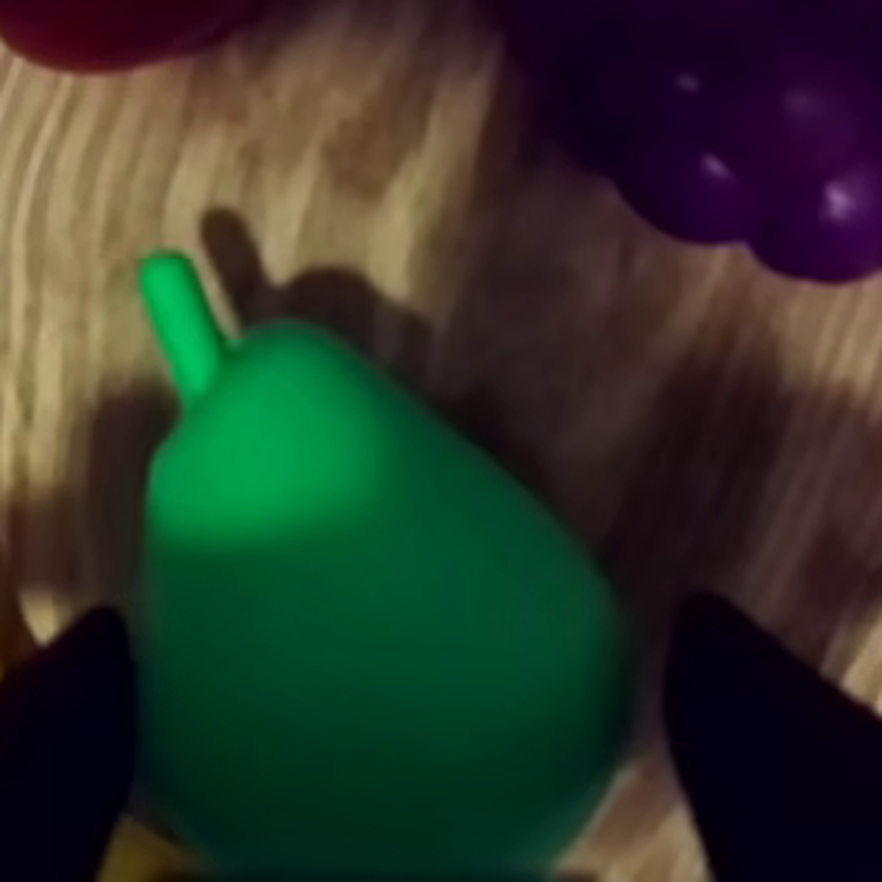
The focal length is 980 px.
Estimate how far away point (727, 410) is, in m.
0.145
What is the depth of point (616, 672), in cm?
11.1
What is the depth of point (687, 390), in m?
0.145
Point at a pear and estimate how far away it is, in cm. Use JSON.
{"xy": [363, 619], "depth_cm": 10.2}
